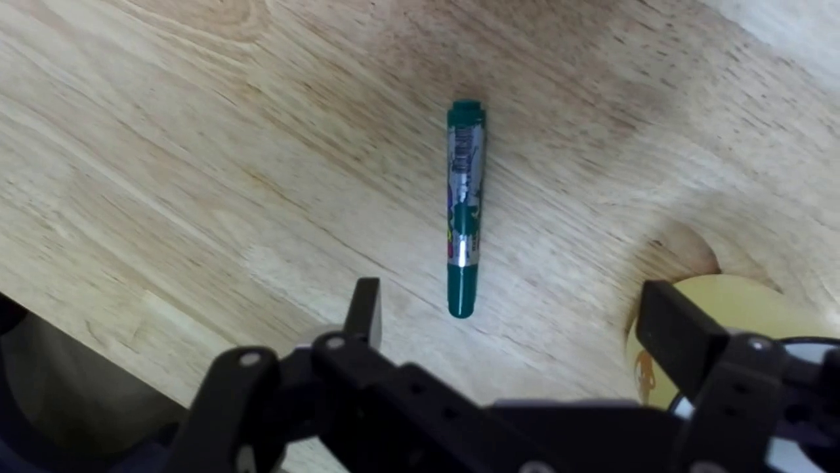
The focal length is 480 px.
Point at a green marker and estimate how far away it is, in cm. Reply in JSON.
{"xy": [464, 117], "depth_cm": 23.7}
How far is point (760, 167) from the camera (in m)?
0.238
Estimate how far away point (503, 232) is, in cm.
26.9
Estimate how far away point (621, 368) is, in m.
0.280
